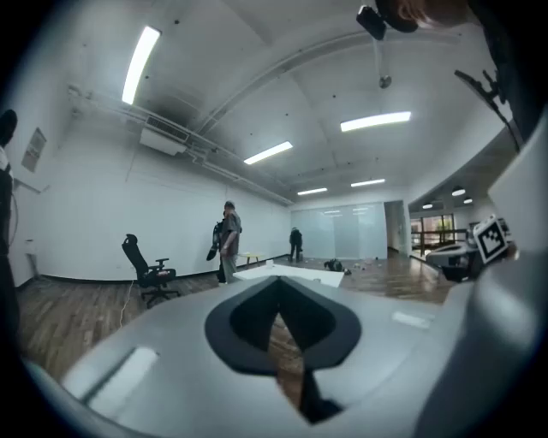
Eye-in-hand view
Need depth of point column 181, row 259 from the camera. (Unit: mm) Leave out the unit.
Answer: 2418
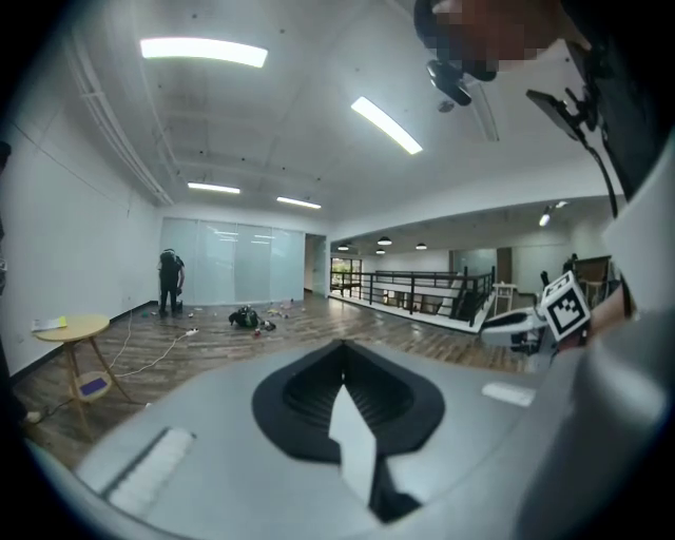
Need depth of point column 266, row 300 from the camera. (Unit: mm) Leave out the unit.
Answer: 4158
